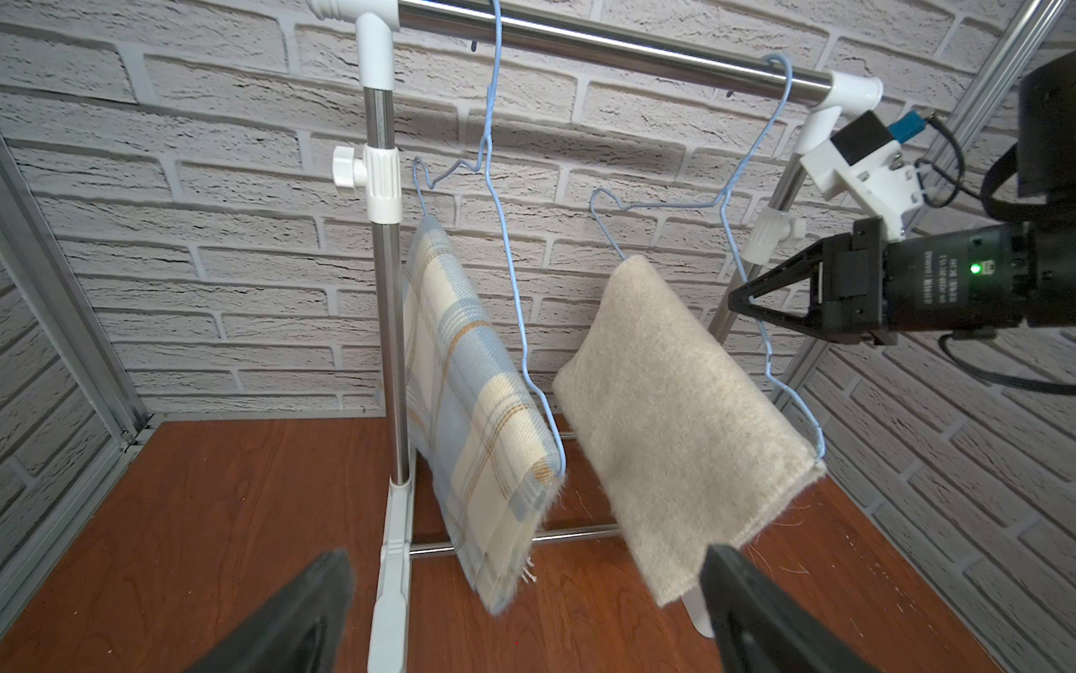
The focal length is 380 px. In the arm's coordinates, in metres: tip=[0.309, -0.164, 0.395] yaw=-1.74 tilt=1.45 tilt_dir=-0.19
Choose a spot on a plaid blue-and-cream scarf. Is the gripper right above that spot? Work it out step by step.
Plaid blue-and-cream scarf: at (466, 408)
Spot straight below the gripper: below the image
Gap right in the image ≈ -0.032 m
Gap up in the image ≈ 0.200 m
Image right, in the arm's axes = (cos(yaw), sin(yaw)) = (cos(-1.74), sin(-1.74)) = (-0.168, -0.986)
Image up, in the arm's axes = (-sin(yaw), cos(yaw)) = (0.986, -0.168)
Move = gap right × image right + gap up × image up = -0.032 × (-0.168, -0.986) + 0.200 × (0.986, -0.168) = (0.203, -0.002) m
Goal = tip + move = (0.309, -0.164) + (0.203, -0.002) = (0.512, -0.166) m
Length of the move = √(0.203² + (-0.002)²) = 0.203 m
Lined up (within 0.02 m)? 0.203 ≥ 0.02, so no
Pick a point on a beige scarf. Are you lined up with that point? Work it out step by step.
Beige scarf: at (682, 419)
Spot straight below the gripper: below the image
Gap right in the image ≈ 0.168 m
Gap up in the image ≈ 0.206 m
Image right, in the arm's axes = (cos(yaw), sin(yaw)) = (cos(-1.74), sin(-1.74)) = (-0.168, -0.986)
Image up, in the arm's axes = (-sin(yaw), cos(yaw)) = (0.986, -0.168)
Move = gap right × image right + gap up × image up = 0.168 × (-0.168, -0.986) + 0.206 × (0.986, -0.168) = (0.175, -0.200) m
Goal = tip + move = (0.309, -0.164) + (0.175, -0.200) = (0.484, -0.364) m
Length of the move = √(0.175² + (-0.200)²) = 0.266 m
Lined up (within 0.02 m)? 0.266 ≥ 0.02, so no
